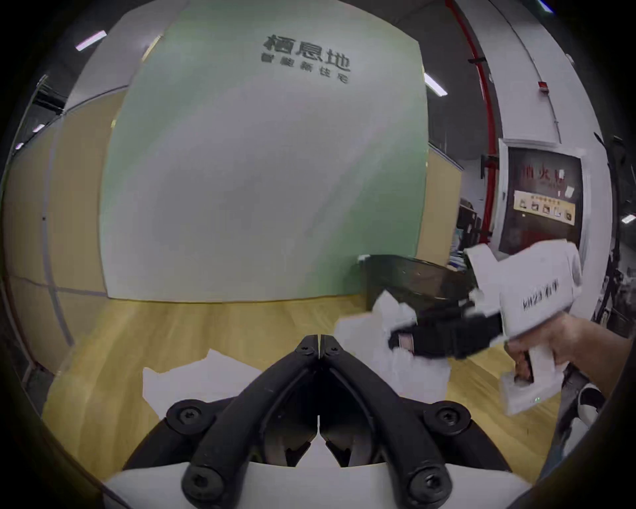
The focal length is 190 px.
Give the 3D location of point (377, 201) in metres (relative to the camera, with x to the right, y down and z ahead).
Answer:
(0.199, -0.180, 0.601)

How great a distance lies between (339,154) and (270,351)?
1.804 ft

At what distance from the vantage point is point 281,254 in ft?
1.71

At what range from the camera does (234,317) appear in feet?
1.43

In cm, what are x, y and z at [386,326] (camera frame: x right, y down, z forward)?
(8.7, 9.0, 21.9)

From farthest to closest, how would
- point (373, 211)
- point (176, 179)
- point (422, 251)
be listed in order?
point (422, 251)
point (373, 211)
point (176, 179)

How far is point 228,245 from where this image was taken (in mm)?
459

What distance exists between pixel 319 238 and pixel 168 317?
475 millimetres

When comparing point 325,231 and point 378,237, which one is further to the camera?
point 378,237

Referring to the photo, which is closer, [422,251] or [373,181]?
[373,181]

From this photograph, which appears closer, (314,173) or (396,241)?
(314,173)

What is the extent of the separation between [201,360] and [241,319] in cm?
16.3

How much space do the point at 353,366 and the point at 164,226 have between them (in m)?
0.53

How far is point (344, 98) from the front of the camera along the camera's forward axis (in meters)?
0.47

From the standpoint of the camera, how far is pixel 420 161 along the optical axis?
0.64 m

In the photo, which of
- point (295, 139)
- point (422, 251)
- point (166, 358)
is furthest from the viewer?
point (422, 251)

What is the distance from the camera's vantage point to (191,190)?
0.39m

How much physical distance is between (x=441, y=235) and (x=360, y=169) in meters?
0.60

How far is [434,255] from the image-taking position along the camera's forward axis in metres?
0.84

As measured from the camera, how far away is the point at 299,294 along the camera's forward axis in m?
0.57

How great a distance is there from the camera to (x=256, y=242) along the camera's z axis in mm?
486

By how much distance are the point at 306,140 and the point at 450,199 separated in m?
0.80

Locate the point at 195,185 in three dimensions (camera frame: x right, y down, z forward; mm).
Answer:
(-309, -175, 388)
